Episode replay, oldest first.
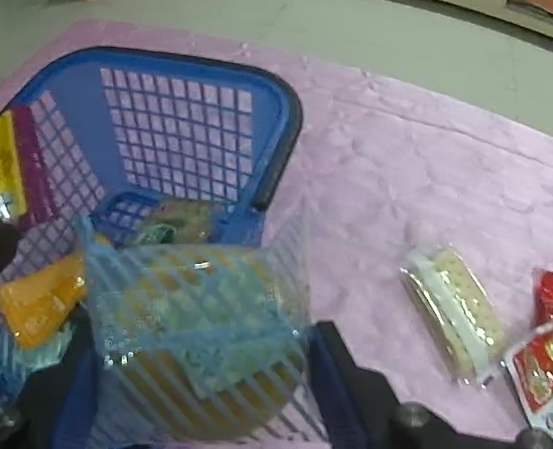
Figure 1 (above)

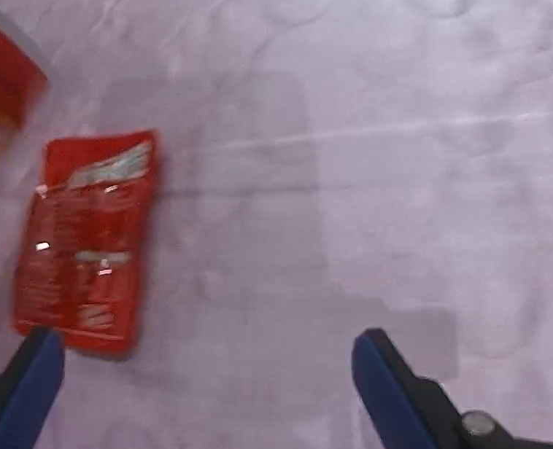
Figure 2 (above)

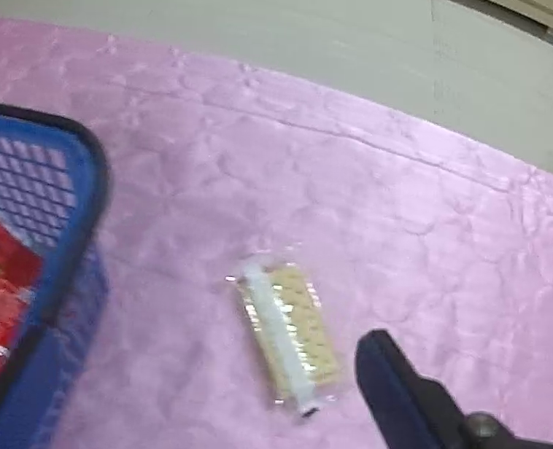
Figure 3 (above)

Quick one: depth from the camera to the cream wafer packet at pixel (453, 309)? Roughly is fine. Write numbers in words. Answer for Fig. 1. twenty-eight centimetres
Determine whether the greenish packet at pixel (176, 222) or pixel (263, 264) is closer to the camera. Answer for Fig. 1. pixel (263, 264)
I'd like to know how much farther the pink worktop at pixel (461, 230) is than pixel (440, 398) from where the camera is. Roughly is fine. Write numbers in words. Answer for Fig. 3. twenty-six centimetres
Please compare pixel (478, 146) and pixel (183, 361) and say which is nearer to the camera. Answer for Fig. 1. pixel (183, 361)
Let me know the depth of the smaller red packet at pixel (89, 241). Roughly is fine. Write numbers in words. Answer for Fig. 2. eighteen centimetres
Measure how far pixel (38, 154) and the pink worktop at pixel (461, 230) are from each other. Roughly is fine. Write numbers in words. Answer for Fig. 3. thirty-one centimetres
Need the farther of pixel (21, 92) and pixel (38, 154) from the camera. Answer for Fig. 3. pixel (21, 92)
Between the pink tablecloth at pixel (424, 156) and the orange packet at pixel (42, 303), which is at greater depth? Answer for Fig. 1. the pink tablecloth
